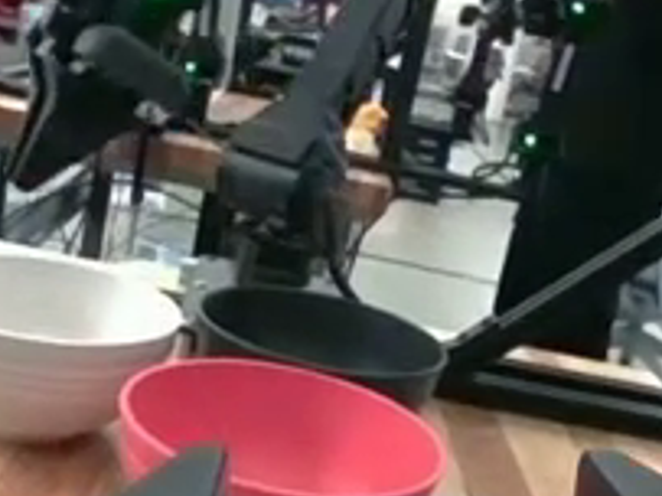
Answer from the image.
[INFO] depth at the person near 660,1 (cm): 135.7
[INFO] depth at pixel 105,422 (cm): 56.8
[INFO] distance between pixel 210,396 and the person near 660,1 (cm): 102.6
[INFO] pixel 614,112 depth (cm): 137.4
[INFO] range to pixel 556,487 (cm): 66.4
